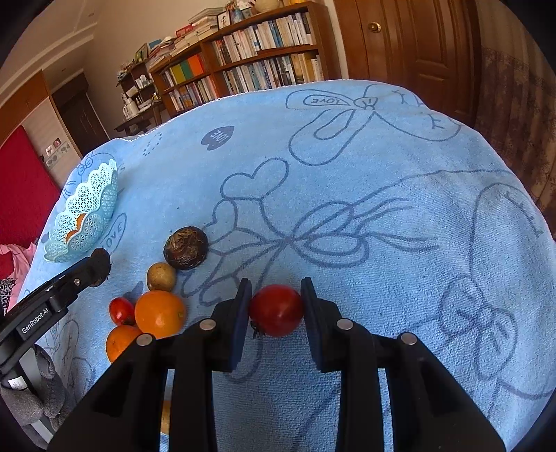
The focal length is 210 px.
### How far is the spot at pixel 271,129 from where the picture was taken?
29.3 centimeters

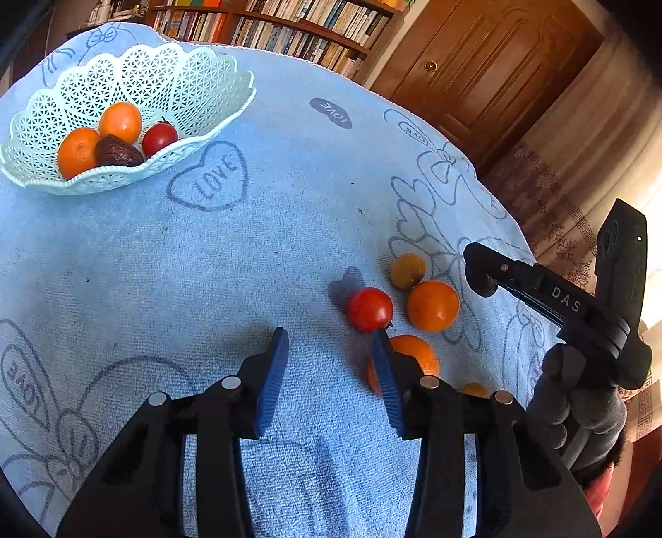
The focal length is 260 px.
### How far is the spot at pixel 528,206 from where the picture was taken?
84.0 centimeters

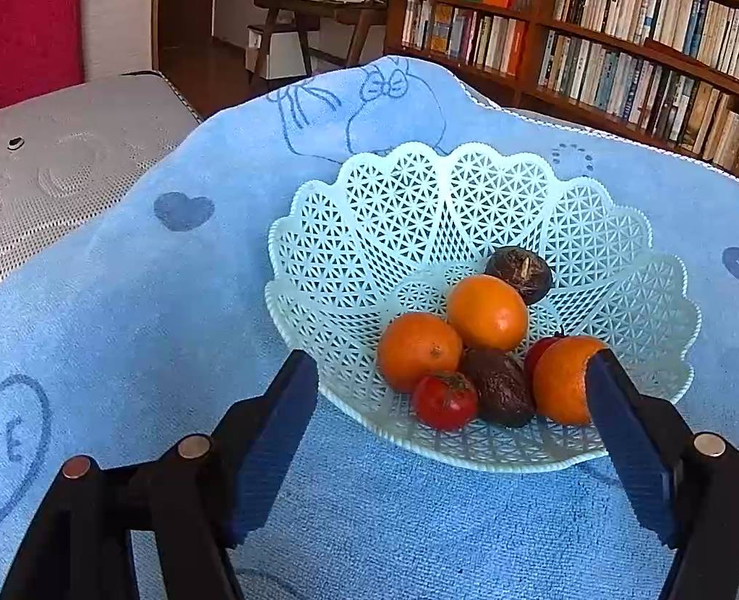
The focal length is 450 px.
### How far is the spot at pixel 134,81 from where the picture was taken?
181.8 centimeters

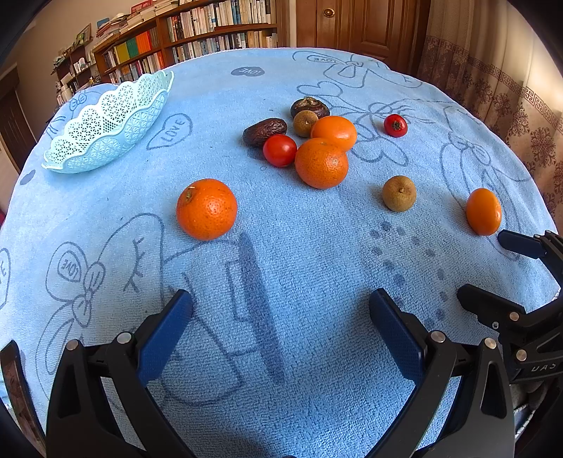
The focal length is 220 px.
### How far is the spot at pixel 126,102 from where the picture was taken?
24.3 centimeters

